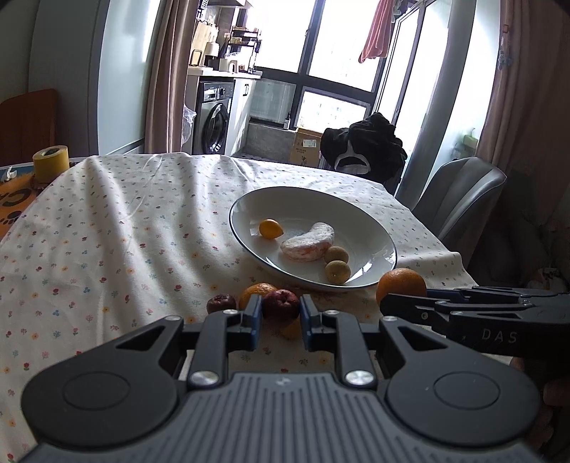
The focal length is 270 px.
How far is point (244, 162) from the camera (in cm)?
55.4
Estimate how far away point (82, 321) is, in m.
0.176
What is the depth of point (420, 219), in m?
1.252
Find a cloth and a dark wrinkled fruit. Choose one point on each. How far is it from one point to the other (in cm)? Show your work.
Cloth: at (125, 243), depth ≈ 25.3 cm
Dark wrinkled fruit: at (218, 302), depth ≈ 21.4 cm
Gap across the image ≈ 12.7 cm
Depth gap = 25.3 - 21.4 = 3.9 cm
Straight-line distance = √(gap across the image² + depth gap²) = √(12.7² + 3.9²) = 13.3 cm
